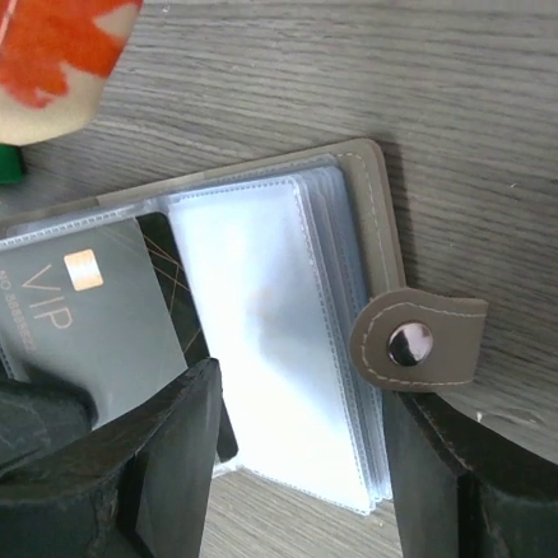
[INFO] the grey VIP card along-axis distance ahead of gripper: 2.9 cm
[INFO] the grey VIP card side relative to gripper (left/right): Left
